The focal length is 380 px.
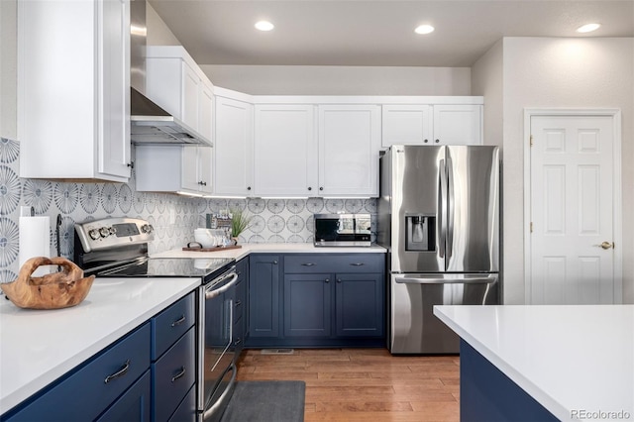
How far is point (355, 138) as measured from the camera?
3646mm

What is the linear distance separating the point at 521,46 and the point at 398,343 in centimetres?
281

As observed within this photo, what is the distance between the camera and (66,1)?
61.2 inches

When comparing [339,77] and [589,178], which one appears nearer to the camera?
[589,178]

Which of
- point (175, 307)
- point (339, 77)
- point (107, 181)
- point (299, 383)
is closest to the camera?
point (175, 307)

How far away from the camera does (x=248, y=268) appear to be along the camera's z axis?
3.29 m

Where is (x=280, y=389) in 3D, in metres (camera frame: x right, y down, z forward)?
(-0.25, 1.23, 2.59)

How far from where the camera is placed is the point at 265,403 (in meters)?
2.41

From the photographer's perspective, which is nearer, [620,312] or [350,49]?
[620,312]

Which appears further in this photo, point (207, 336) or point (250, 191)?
point (250, 191)

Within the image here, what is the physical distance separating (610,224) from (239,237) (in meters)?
3.46

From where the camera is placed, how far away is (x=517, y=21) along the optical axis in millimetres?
3027

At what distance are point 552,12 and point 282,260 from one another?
2.92 meters

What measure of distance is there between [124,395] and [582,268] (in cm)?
362

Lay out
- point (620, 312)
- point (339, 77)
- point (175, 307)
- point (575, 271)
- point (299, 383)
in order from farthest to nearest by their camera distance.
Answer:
point (339, 77), point (575, 271), point (299, 383), point (175, 307), point (620, 312)

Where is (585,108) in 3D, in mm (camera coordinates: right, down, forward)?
(2367, -902, 3305)

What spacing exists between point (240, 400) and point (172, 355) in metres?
1.11

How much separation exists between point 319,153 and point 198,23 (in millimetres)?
1499

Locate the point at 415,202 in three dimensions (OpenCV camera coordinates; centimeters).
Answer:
(85, -7, 323)

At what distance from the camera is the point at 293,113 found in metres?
3.65

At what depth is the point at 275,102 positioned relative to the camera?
143 inches

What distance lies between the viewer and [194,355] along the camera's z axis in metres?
1.83

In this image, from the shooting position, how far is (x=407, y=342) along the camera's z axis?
10.6 ft
